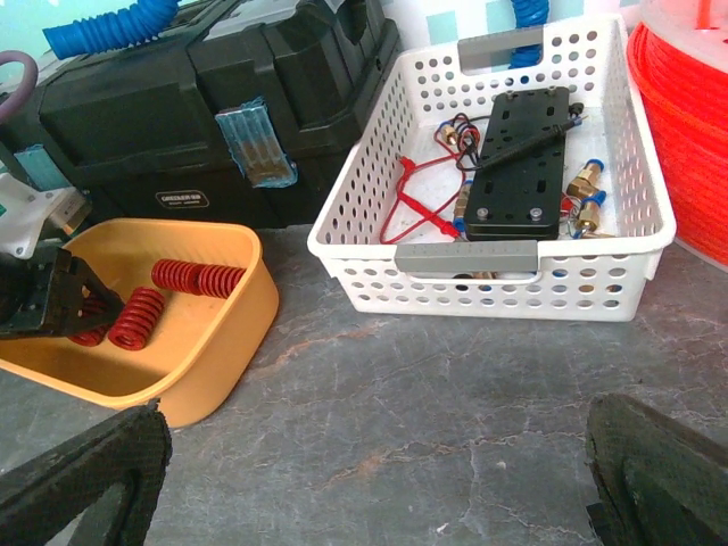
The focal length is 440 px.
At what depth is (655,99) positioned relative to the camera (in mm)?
272

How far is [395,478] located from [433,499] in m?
0.03

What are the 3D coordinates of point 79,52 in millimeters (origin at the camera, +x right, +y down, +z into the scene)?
(-241, -187, 374)

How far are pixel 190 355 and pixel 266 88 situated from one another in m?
0.19

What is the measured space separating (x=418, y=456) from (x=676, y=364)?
15.7cm

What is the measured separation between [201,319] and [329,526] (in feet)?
0.70

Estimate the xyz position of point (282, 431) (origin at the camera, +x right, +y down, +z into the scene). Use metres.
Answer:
(-0.052, 0.108, 0.296)

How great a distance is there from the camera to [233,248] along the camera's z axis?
1.246 feet

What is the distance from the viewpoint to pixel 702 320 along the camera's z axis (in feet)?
0.86

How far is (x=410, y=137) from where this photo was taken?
472 mm

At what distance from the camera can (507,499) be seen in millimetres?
230

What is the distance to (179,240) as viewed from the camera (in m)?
0.41

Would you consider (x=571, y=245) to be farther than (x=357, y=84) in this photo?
No

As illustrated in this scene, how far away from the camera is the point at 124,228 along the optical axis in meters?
0.42

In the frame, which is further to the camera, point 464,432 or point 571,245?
point 464,432

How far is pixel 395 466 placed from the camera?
0.26 metres
